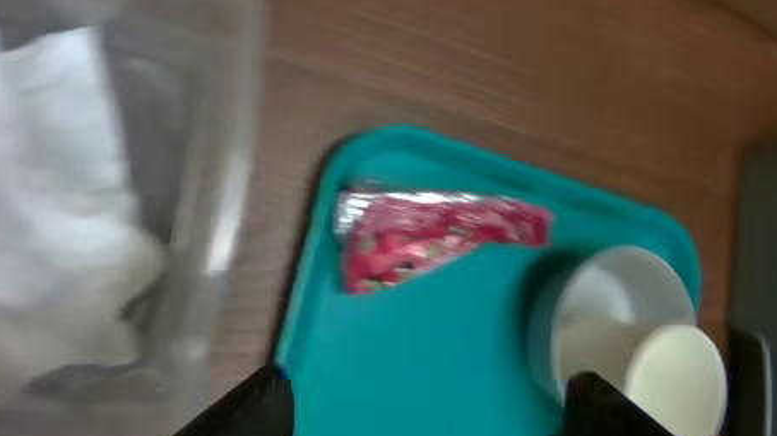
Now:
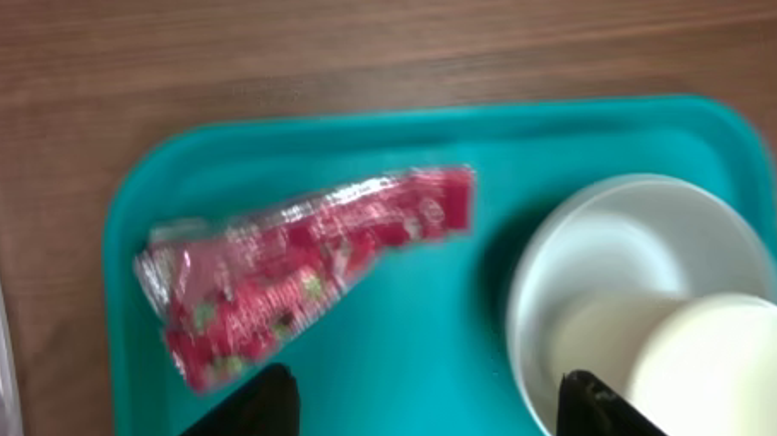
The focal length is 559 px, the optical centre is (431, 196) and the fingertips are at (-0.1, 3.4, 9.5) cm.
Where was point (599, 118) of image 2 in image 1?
[617, 209]
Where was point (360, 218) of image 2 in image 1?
[483, 218]
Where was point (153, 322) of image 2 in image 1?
[331, 238]
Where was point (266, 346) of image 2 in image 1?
[392, 279]
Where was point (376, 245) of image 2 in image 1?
[485, 238]
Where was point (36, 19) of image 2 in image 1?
[307, 12]
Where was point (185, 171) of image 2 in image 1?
[384, 149]
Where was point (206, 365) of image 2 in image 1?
[358, 277]
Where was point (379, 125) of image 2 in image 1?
[497, 164]
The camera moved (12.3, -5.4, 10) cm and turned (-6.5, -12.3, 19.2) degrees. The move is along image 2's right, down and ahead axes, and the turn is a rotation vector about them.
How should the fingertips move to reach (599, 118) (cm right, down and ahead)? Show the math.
Match in image 1: (617, 209)
Lens distortion: small
Corrected for the turn = (617, 209) rotated by (6.5, 12.3, -19.2) degrees = (745, 54)
Parallax in x = 745 - 599 = 146 px
Pixels from centre = 745 - 431 = 314 px
Depth = (focal length × move right - pixels from centre × move ahead) / parallax = (559 × 12.3 - 314 × 10) / 146 = (6875.7 - 3140) / 146 = 3735.7 / 146 = 25.6 cm
Right of the camera = (x - centre x) × depth / focal length = (599 - 431) × 25.6 / 559 = 7.7 cm
Down from the camera = (y - centre y) × depth / focal length = (118 - 196) × 25.6 / 559 = -3.6 cm
Offset = (right, down, depth) - fingertips = (7.7, -3.6, 25.6) - (-0.1, 3.4, 9.5) = (7.8, -7.0, 16.1) cm
Would closing now pinch that exact spot? no
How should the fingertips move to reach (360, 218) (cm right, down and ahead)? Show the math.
Match in image 1: (483, 218)
Lens distortion: small
Corrected for the turn = (483, 218) rotated by (6.5, 12.3, -19.2) degrees = (601, 115)
Parallax in x = 601 - 360 = 241 px
Pixels from centre = 601 - 431 = 170 px
Depth = (focal length × move right - pixels from centre × move ahead) / parallax = (559 × 12.3 - 170 × 10) / 241 = (6875.7 - 1700) / 241 = 5175.7 / 241 = 21.5 cm
Right of the camera = (x - centre x) × depth / focal length = (360 - 431) × 21.5 / 559 = -2.7 cm
Down from the camera = (y - centre y) × depth / focal length = (218 - 196) × 21.5 / 559 = 0.8 cm
Offset = (right, down, depth) - fingertips = (-2.7, 0.8, 21.5) - (-0.1, 3.4, 9.5) = (-2.6, -2.6, 12.0) cm
Would closing now pinch that exact spot? no
